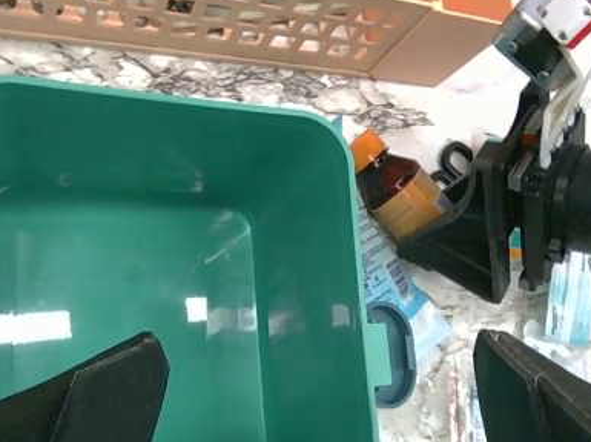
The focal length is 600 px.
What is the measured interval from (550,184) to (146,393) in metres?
0.24

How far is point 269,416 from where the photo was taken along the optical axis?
13.54 inches

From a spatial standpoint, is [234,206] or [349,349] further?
[234,206]

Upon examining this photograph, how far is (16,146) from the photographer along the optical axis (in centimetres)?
27.2

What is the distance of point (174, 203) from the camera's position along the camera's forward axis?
356 millimetres

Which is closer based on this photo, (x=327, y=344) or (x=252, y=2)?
(x=327, y=344)

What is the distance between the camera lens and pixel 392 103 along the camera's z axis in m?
0.45

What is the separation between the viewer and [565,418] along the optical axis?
8.6 centimetres

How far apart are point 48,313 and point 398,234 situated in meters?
0.21

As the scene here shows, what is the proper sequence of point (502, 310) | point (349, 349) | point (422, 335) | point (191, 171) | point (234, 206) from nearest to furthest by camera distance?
point (349, 349) → point (191, 171) → point (234, 206) → point (422, 335) → point (502, 310)

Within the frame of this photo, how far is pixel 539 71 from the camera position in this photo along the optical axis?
0.27 meters

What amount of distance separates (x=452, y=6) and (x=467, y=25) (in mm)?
70

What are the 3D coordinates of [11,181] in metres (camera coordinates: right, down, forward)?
(-0.139, -0.019, 0.309)

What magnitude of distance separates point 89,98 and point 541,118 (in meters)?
0.21

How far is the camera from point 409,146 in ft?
1.46

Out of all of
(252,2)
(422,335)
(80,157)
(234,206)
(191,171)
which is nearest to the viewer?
(80,157)

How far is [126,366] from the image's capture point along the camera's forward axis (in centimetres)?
12.5

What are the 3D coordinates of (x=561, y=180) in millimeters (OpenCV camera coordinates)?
(136, -21, 300)

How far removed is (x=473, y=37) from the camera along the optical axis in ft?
1.31

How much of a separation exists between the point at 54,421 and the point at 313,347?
0.20 meters

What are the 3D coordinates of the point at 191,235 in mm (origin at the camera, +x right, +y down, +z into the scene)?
(-60, 9, 359)

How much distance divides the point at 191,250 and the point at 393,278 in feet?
0.40

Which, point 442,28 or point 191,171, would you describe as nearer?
point 191,171
